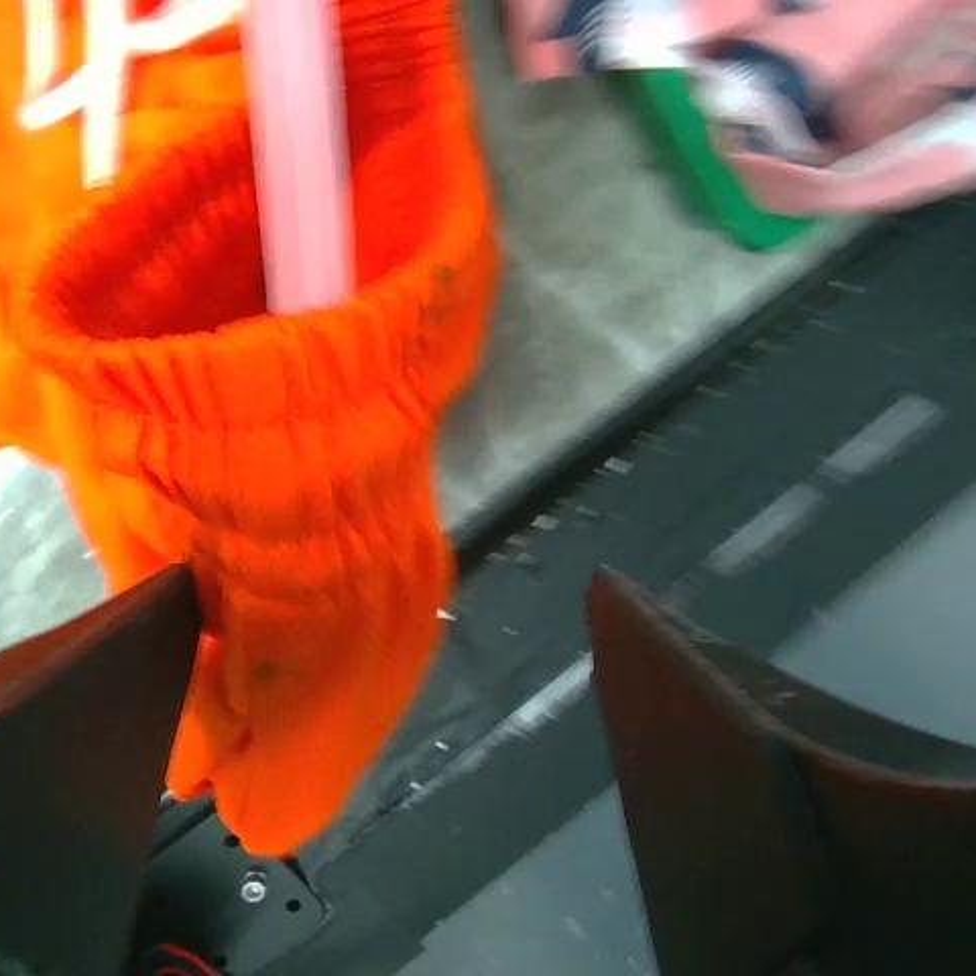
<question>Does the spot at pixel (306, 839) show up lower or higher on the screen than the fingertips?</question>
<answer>lower</answer>
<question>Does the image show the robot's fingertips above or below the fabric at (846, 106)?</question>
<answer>below</answer>
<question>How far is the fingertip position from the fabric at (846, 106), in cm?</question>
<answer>23.7</answer>
